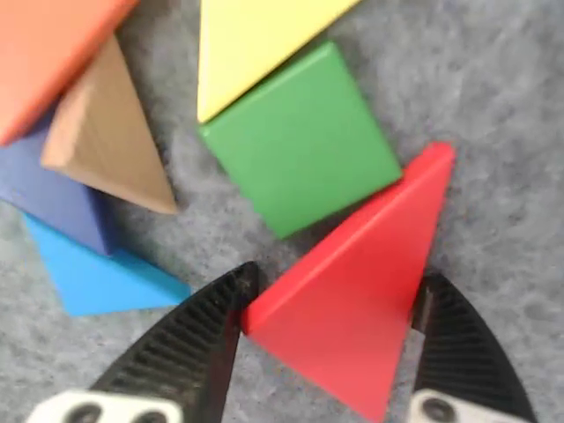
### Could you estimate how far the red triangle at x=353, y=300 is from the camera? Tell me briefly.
Around 11.5 centimeters.

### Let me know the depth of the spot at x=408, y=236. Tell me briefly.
About 10.8 centimeters from the camera.

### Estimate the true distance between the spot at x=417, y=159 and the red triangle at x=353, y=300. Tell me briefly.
Looks like 4.3 centimeters.

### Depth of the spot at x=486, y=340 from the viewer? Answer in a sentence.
I'd estimate 9.0 centimeters.

